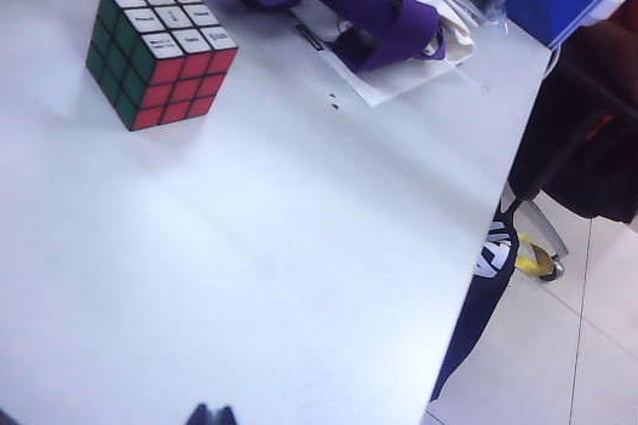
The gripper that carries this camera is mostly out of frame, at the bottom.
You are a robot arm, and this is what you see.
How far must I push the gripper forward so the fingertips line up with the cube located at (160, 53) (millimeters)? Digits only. 212
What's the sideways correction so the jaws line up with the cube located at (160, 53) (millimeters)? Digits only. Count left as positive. 47
